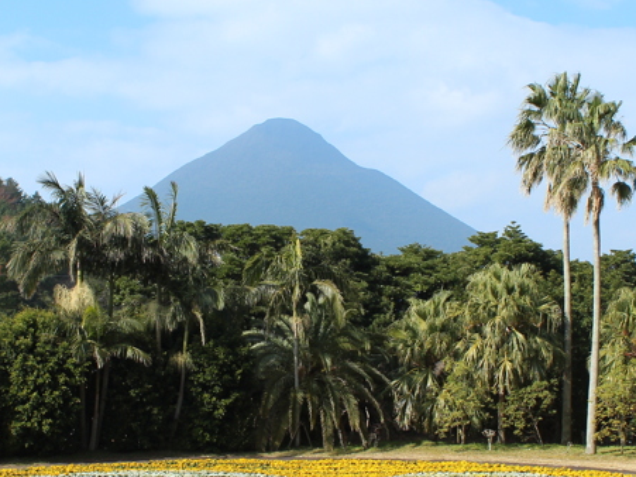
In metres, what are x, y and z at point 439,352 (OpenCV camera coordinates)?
(4.01, 3.78, 33.23)

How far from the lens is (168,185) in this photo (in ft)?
103

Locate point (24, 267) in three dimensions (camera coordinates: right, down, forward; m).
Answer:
(-8.83, 0.88, 29.54)

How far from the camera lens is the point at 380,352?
35.2 meters

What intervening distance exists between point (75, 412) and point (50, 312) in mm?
3062

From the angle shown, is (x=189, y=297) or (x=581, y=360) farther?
(x=581, y=360)

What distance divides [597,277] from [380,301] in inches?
536

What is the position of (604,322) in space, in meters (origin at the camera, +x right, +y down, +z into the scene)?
(9.56, 2.82, 33.76)

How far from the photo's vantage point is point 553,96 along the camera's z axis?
105 feet

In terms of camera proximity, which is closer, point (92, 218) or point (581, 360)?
point (92, 218)

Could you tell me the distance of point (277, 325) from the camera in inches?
1248

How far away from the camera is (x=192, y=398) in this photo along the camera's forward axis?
30.6 meters

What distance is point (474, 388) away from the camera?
105 ft

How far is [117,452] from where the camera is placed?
30.0 meters

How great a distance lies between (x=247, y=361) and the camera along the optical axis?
31.4 meters

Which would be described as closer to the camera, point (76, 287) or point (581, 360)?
point (76, 287)

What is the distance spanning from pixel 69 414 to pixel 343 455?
8317mm

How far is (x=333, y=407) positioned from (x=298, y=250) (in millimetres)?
5007

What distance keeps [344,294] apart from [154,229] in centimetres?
760

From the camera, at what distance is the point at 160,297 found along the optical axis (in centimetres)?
3091

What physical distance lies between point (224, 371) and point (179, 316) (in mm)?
2221
